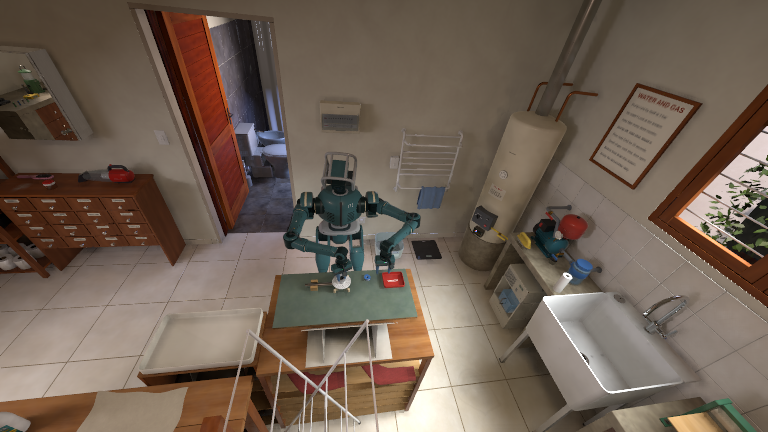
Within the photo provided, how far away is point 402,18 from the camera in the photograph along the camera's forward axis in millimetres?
1948

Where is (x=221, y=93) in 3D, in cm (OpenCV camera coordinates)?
(-169.0, -127.4, 288.1)

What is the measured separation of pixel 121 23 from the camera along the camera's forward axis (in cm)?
175.5

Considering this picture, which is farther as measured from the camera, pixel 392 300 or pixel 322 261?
pixel 322 261

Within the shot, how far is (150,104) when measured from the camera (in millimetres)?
2063

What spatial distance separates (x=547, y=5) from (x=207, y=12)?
7.718 feet

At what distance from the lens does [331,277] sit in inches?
67.54

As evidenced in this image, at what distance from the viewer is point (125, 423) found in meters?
1.135

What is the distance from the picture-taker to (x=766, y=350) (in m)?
1.242

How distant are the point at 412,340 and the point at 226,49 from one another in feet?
12.770

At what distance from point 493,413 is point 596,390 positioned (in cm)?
84.7

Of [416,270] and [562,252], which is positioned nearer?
[562,252]

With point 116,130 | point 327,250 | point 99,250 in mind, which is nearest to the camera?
point 327,250

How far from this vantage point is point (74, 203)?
2.147m

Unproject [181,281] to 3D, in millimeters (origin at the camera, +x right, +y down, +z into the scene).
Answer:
(-1890, 611, 2585)

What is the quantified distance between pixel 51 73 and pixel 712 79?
388.0cm

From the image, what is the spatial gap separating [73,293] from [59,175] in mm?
1008

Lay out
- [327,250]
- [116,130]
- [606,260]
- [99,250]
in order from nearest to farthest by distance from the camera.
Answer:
[327,250] < [606,260] < [116,130] < [99,250]

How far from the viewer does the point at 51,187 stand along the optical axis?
210.3cm

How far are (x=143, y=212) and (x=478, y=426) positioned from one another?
3.059 meters

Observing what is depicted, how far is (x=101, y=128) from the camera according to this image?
83.39 inches

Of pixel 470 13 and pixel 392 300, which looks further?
pixel 470 13

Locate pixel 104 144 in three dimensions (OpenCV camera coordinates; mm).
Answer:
(-2214, -566, 2194)
